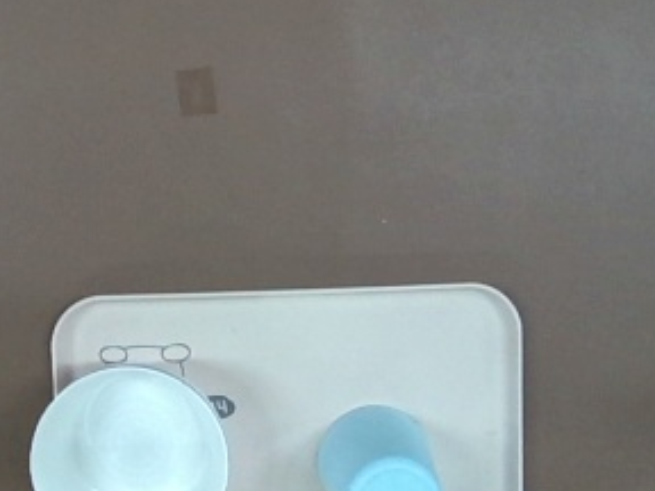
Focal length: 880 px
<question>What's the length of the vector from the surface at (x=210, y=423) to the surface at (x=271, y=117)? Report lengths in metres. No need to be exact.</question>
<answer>Around 0.20 m.</answer>
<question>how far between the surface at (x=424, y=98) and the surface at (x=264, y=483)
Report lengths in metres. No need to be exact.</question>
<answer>Best guess: 0.27 m.</answer>
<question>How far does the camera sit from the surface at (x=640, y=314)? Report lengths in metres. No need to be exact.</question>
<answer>Estimated at 0.61 m.</answer>
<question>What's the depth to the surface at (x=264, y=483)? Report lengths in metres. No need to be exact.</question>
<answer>About 0.59 m from the camera.</answer>
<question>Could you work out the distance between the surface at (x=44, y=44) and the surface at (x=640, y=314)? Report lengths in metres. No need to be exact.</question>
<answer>My estimate is 0.43 m.</answer>
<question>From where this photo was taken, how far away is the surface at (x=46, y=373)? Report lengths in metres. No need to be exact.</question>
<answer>It's about 0.57 m away.</answer>
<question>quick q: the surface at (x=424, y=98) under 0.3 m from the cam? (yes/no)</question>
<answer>No.</answer>
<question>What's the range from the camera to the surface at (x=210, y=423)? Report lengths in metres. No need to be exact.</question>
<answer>Roughly 0.54 m from the viewpoint.</answer>
